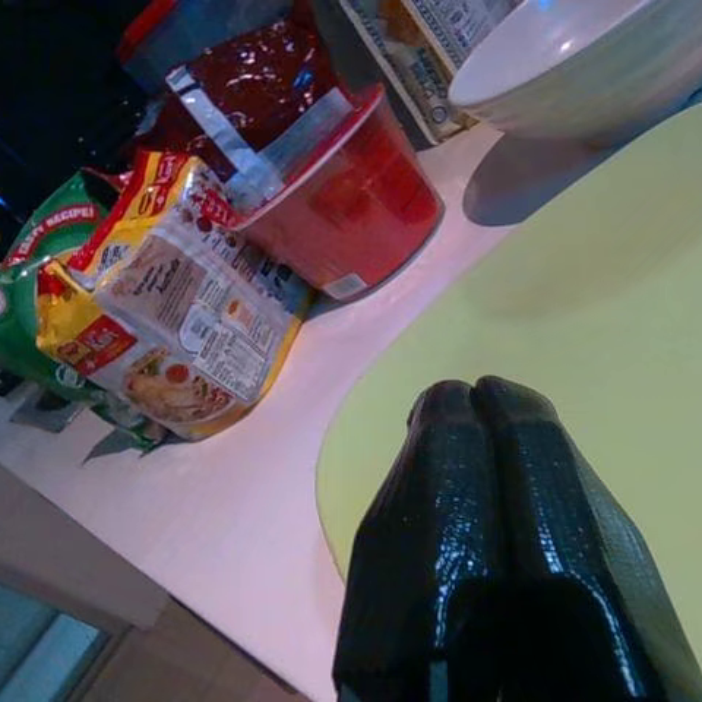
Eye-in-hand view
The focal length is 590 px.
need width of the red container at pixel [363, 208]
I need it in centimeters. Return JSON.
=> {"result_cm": 10.8}
